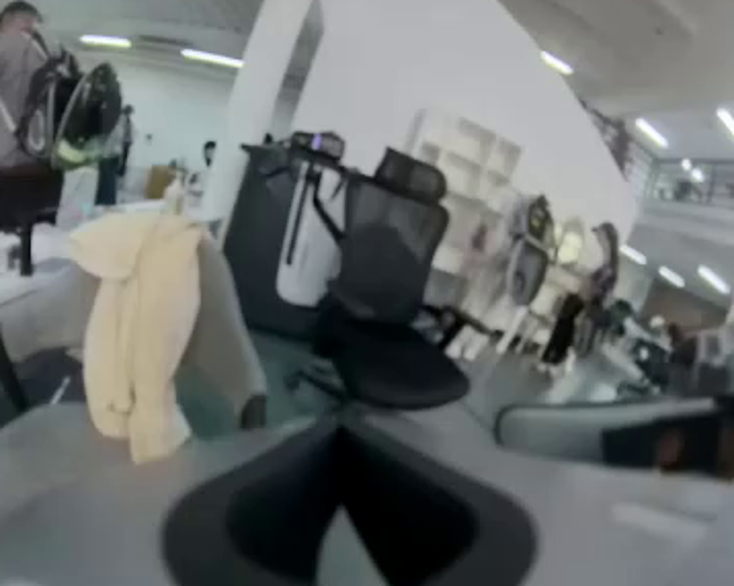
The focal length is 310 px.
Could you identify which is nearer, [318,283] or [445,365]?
[445,365]

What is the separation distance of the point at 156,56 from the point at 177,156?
2017 mm

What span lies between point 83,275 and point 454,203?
2780 mm

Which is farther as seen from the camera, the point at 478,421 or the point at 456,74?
the point at 456,74

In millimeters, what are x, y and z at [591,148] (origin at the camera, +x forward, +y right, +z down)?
(2871, 2548, -1549)

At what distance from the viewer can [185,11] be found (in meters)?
2.623

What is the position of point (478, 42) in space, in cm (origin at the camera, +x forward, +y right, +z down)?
(245.1, 117.9, -246.3)

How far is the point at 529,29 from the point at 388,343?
17.152ft

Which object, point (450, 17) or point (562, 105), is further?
point (562, 105)

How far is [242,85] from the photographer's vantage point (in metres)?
1.667

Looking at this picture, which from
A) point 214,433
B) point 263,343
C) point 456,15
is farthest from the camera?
point 456,15

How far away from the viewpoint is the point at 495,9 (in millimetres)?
2341

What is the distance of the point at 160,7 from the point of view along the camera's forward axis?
8.147 ft

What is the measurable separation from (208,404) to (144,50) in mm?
6400

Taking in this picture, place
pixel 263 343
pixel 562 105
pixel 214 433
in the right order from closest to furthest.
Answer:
pixel 214 433
pixel 263 343
pixel 562 105

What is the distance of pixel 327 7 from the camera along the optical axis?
2025mm

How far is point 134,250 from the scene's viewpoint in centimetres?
45.9

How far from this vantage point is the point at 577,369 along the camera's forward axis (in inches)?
132.65

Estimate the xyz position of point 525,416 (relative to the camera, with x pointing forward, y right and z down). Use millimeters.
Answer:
(156, 86, 68)

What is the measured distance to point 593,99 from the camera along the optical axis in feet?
13.201

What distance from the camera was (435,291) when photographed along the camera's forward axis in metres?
2.964

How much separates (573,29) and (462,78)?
312.8cm

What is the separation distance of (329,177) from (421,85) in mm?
1853
